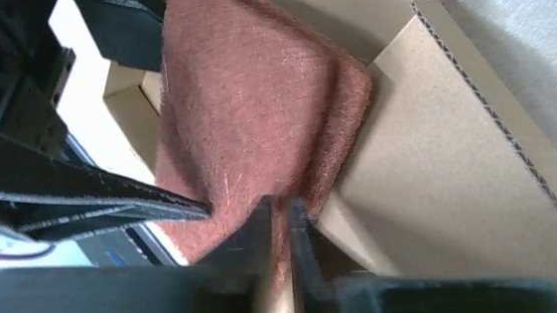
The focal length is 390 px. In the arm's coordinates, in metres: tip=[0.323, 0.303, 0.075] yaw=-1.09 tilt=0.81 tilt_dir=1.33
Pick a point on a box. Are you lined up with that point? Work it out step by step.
Box: pixel (452, 187)
Spot straight below the gripper: (357, 156)
Gap right in the image ~ 0.053 m
Gap up in the image ~ 0.012 m (as if seen from straight overhead; perspective puts the point's pixel below the landing spot)
Image right, in the arm's axes = (cos(yaw), sin(yaw)) = (cos(-1.09), sin(-1.09)) = (0.462, -0.887)
Image up, in the arm's axes = (-sin(yaw), cos(yaw)) = (0.887, 0.462)
Move = gap right * image right + gap up * image up = 0.053 * (0.462, -0.887) + 0.012 * (0.887, 0.462) = (0.035, -0.041) m
Target = tip + move = (0.323, 0.303) + (0.035, -0.041) = (0.358, 0.262) m
Distance to move = sqrt(0.035**2 + (-0.041)**2) = 0.054 m
Lined up (within 0.02 m)? 0.054 >= 0.02, so no
